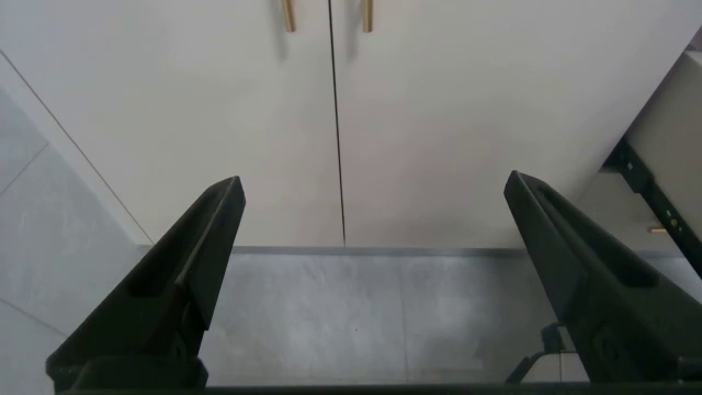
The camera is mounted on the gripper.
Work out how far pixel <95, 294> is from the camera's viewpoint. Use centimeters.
61 centimeters
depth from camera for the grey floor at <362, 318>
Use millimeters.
699 millimeters
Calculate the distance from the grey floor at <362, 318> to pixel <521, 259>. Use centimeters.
37 centimeters
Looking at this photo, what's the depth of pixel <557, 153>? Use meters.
0.47 meters
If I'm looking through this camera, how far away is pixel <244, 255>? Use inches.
31 inches
